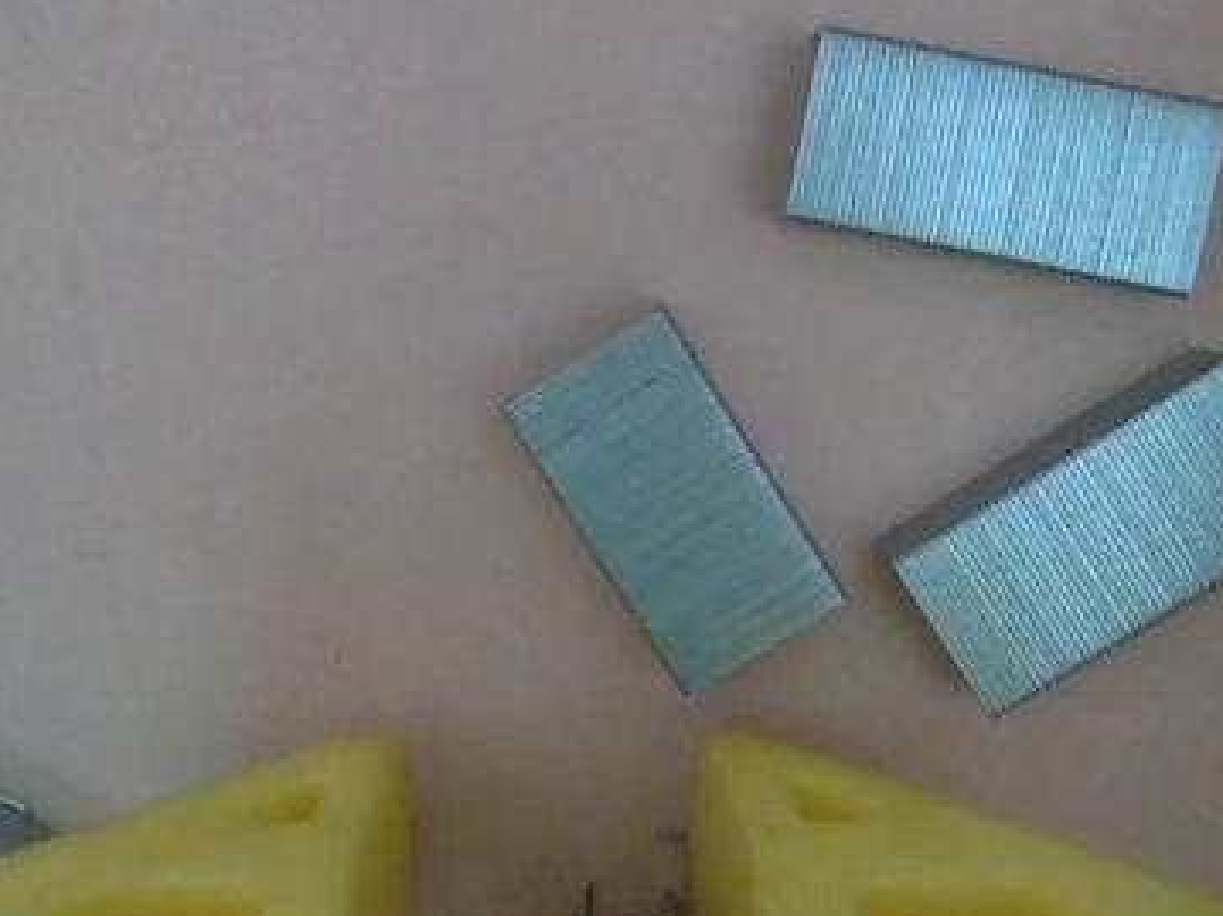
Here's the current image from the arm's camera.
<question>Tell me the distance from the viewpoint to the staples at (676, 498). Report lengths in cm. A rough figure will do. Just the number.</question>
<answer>9</answer>
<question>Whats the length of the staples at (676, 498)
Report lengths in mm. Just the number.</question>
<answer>22</answer>
